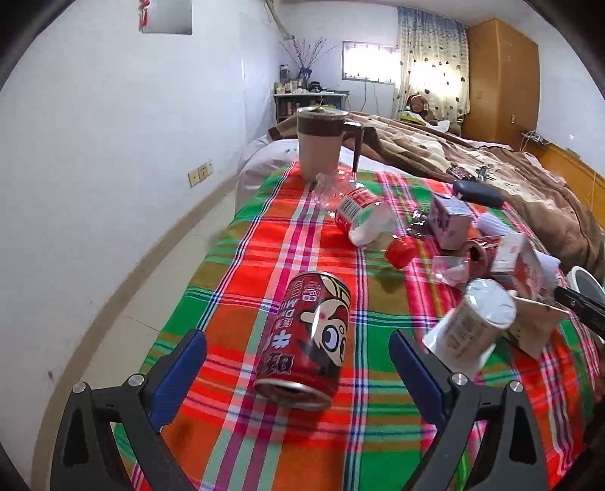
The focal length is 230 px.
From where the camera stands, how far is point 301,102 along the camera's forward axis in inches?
80.78

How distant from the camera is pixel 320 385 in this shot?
111mm

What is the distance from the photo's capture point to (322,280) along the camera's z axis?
6.40 inches

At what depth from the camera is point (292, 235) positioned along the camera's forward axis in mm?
281

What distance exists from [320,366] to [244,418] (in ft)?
0.234

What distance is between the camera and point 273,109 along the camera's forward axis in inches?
78.59

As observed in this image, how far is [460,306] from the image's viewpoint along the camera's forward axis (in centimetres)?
14.0

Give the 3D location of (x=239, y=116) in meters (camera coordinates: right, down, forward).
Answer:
(-0.459, -1.135, 1.466)

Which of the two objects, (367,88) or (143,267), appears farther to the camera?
(367,88)

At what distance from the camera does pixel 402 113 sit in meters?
1.989

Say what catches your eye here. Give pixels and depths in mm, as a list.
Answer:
- brown lidded mug [320,142]: 354 mm
- red drink can [304,342]: 125 mm

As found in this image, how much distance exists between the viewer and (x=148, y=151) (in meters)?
0.818

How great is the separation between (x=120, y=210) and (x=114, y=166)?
201 millimetres

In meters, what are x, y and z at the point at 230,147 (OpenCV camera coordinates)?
(-0.499, -0.857, 1.488)

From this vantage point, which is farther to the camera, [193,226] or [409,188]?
[193,226]

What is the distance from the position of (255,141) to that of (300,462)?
106.7 cm

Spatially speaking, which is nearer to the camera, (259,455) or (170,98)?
(259,455)

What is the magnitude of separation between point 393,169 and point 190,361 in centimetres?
76.6
